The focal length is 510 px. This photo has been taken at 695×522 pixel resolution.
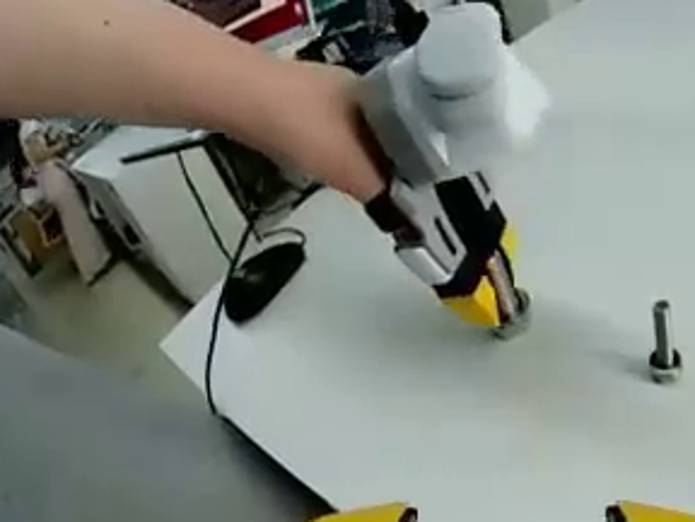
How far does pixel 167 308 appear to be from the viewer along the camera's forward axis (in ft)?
8.653

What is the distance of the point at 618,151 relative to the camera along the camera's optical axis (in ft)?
1.509

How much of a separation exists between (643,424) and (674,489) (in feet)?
0.153

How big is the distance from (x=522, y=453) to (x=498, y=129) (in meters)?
0.183

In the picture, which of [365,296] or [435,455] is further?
[365,296]

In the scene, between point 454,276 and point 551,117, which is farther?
point 551,117

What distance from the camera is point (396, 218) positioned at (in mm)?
268

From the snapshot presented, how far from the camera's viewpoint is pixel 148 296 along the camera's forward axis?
2930mm

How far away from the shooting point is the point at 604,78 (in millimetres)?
614

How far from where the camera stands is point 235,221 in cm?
231.3

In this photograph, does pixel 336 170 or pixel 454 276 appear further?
pixel 454 276

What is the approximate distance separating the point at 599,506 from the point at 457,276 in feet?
0.504

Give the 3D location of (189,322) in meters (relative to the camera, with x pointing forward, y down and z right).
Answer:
(0.597, 0.070, -0.195)

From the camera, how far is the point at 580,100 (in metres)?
0.586

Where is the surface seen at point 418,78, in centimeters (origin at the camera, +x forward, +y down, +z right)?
(20.9, -7.8, 2.7)

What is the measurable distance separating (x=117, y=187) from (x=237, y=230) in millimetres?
603

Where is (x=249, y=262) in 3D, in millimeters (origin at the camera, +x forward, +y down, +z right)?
(573, 1, -112)

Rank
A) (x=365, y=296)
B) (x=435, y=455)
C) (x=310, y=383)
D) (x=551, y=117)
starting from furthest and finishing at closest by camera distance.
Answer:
1. (x=551, y=117)
2. (x=365, y=296)
3. (x=310, y=383)
4. (x=435, y=455)

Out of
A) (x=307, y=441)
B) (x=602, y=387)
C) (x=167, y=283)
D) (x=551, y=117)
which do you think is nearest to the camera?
(x=602, y=387)

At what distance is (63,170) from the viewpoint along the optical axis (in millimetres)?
3566

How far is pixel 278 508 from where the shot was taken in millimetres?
334

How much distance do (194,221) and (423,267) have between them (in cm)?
211.6

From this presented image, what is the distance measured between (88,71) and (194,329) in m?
0.404
